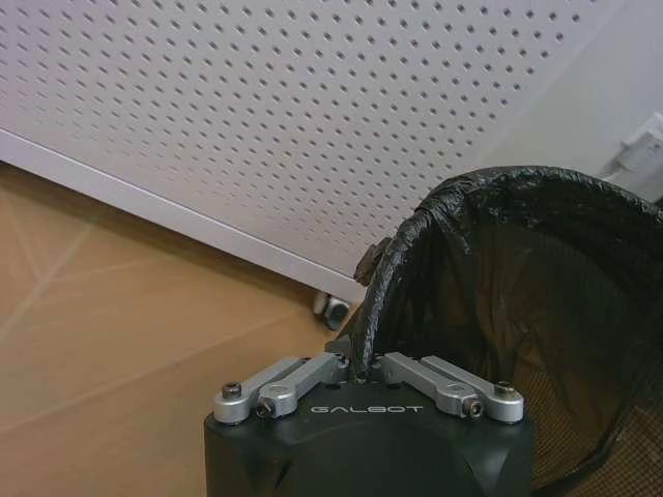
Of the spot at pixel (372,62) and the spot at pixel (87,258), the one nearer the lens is the spot at pixel (372,62).
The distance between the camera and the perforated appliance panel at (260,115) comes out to 19.3 in.
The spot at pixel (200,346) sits 21.5 in from the camera.
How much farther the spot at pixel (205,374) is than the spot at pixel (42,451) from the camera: 5.5 in.
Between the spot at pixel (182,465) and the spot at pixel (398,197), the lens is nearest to the spot at pixel (182,465).
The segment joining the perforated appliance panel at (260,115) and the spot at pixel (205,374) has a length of 13.0 in.
